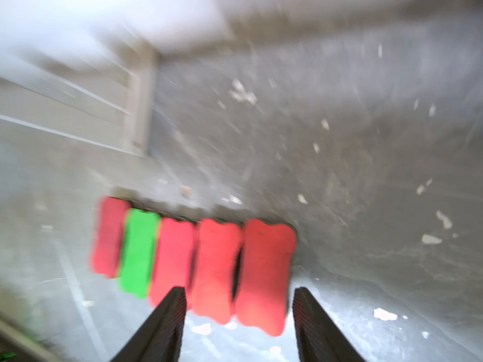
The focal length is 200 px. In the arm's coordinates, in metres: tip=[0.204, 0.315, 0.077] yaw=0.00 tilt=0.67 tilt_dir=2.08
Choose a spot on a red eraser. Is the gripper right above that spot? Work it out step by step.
Red eraser: pixel (268, 240)
Where the gripper would land: (262, 267)
Offset right in the picture ≈ 0.005 m
Offset up in the picture ≈ 0.018 m
Picture right, in the arm's axes = (cos(yaw), sin(yaw)) = (cos(0.00), sin(0.00)) = (1.000, 0.000)
Picture up, in the arm's axes = (-sin(yaw), cos(yaw)) = (0.000, 1.000)
Move = offset right × picture right + offset up × picture up = 0.005 × (1.000, 0.000) + 0.018 × (0.000, 1.000) = (0.005, 0.018) m
Target = tip + move = (0.204, 0.315) + (0.005, 0.018) = (0.209, 0.333) m
Length of the move = √(0.005² + 0.018²) = 0.019 m
Lined up (within 0.02 m)? 0.019 < 0.02, so yes
